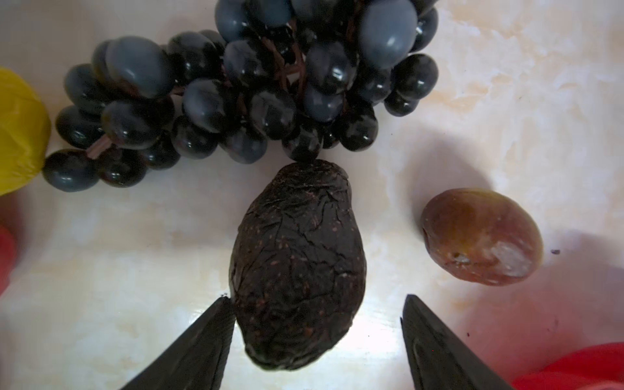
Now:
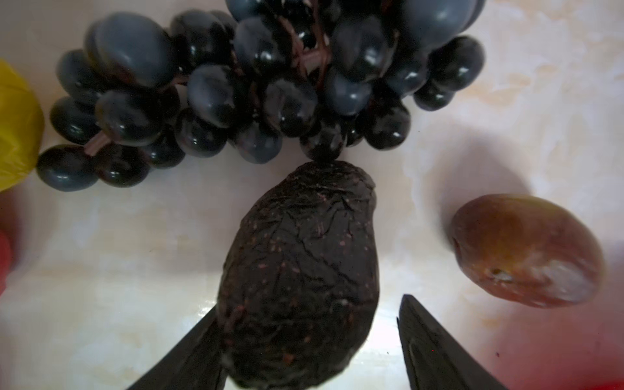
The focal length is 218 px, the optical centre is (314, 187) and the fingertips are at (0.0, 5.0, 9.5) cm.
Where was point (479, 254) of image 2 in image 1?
[442, 240]
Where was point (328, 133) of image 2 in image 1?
[306, 137]
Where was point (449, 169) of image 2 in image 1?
[419, 168]
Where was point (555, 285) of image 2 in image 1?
[502, 263]
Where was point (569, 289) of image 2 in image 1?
[512, 266]
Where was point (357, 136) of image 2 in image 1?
[334, 139]
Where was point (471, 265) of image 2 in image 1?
[436, 250]
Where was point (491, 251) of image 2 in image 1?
[451, 237]
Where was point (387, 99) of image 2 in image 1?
[358, 107]
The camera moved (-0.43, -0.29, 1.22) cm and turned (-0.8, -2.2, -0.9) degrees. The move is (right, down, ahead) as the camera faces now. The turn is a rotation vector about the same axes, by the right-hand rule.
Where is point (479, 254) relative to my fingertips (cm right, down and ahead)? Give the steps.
Match in image 1: (442, 240)
Lens distortion: small
With the camera's turn undone = (442, 240) rotated by (0.8, 2.2, 0.9) degrees = (452, 240)
Disparity in x = 452 - 479 = -27 px
Pixels from centre = 452 - 314 = 138 px
Depth = (focal length * move right - pixels from centre * move ahead) / disparity = (218 * (-0.43) - 138 * 1.22) / (-27) = (-93.74 - 168.36) / (-27) = -262.1 / (-27) = 9.7 cm
Right of the camera: about 7.3 cm
Down from the camera: about 2.8 cm
From the fingertips = (right, down, depth) - fingertips = (7.3, 2.8, 9.7) - (0.0, 5.0, 9.5) = (7.3, -2.2, 0.2) cm
Between the fingers? no
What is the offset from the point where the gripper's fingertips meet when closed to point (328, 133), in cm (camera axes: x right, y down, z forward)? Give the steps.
Match in image 1: (306, 137)
Lens distortion: small
With the camera's turn undone = (306, 137) rotated by (0.8, 2.2, 0.9) degrees = (315, 134)
Disparity in x = 315 - 328 = -13 px
Pixels from centre = 315 - 314 = 1 px
Depth = (focal length * move right - pixels from centre * move ahead) / disparity = (218 * (-0.43) - 1 * 1.22) / (-13) = (-93.74 - 1.22) / (-13) = -94.96 / (-13) = 7.3 cm
Right of the camera = (x - centre x) * depth / focal length = (328 - 314) * 7.3 / 218 = 0.5 cm
Down from the camera = (y - centre y) * depth / focal length = (133 - 187) * 7.3 / 218 = -1.8 cm
From the fingertips = (right, down, depth) - fingertips = (0.5, -1.8, 7.3) - (0.0, 5.0, 9.5) = (0.5, -6.8, -2.2) cm
Between the fingers? no
